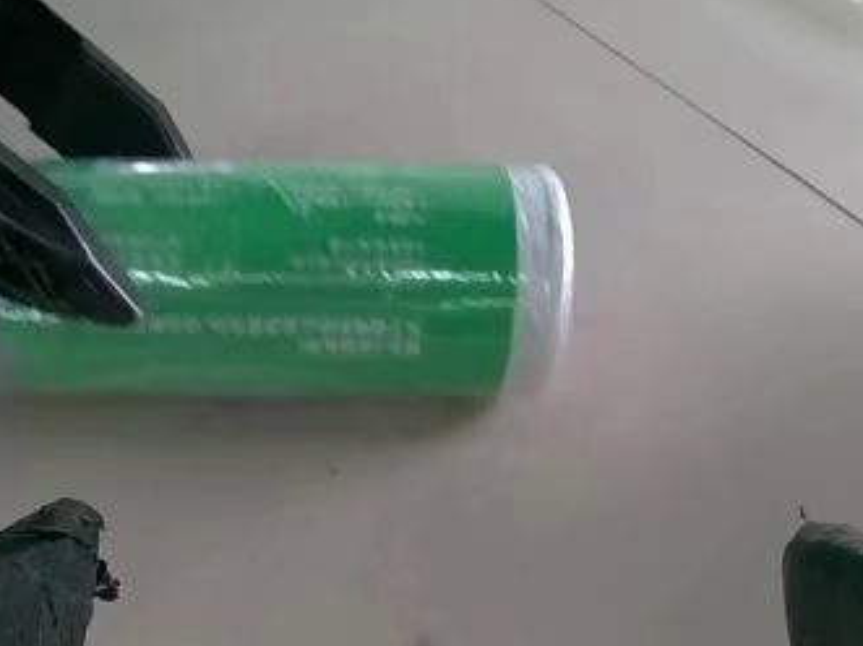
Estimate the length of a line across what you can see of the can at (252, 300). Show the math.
True span ≈ 5.4 cm
Opposite edges: (250, 398), (255, 163)
Apparent span = sqrt((255 - 250)^2 + (398 - 163)^2) = 235 px
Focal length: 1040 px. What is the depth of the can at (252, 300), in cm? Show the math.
Depth = focal length * true span / apparent span = 1040 * 5.4 / 235 = 23.9 cm
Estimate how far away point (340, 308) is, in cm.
23.1
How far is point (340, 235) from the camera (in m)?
0.229
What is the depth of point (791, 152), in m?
0.326
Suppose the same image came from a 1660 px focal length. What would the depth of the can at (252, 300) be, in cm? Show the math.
Depth = focal length * true span / apparent span = 1660 * 5.4 / 235 = 38.1 cm
